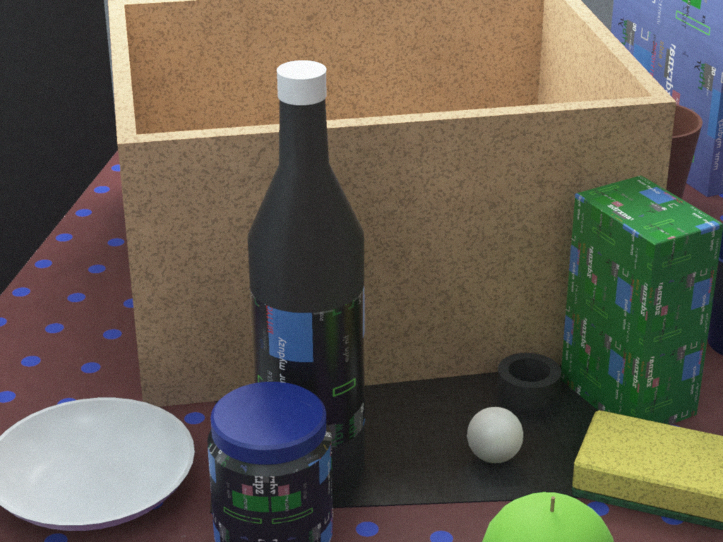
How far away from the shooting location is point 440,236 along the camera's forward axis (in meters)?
1.045

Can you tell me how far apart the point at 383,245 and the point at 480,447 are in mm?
164

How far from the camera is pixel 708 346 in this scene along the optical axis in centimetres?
114.9

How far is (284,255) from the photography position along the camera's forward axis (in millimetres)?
890

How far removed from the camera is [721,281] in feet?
3.605

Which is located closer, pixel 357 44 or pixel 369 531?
pixel 369 531

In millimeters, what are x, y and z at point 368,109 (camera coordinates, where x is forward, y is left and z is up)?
(1300, -6, 149)

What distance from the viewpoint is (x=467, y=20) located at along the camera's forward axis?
1.274 meters

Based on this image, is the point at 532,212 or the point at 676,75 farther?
the point at 676,75

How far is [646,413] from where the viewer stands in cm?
103.2

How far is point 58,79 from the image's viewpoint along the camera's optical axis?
1.770m

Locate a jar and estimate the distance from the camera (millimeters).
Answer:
(270, 466), 873 millimeters

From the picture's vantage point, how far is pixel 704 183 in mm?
1379

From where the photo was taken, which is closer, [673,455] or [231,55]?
[673,455]

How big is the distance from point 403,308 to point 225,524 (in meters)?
0.244

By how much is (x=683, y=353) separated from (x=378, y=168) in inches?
10.12

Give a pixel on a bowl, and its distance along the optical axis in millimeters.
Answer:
[92,463], 1011 millimeters

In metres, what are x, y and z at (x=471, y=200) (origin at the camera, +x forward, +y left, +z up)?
(1.035, -0.080, 0.051)

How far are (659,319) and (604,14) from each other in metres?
2.964
